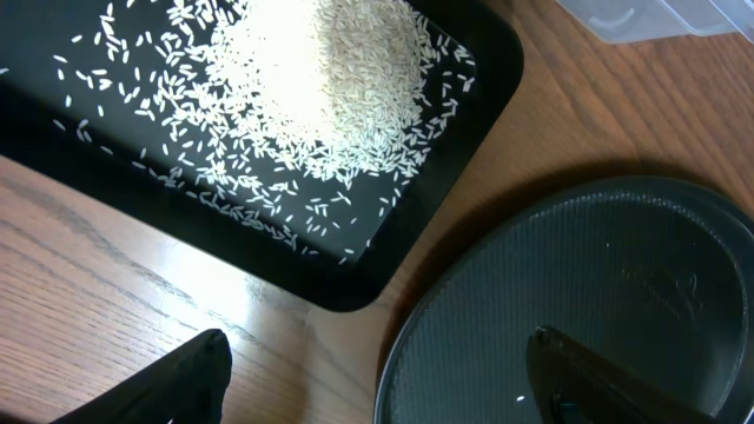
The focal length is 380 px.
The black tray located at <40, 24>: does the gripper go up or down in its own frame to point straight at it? Go up.
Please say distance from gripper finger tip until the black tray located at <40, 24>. 241 millimeters, roughly.
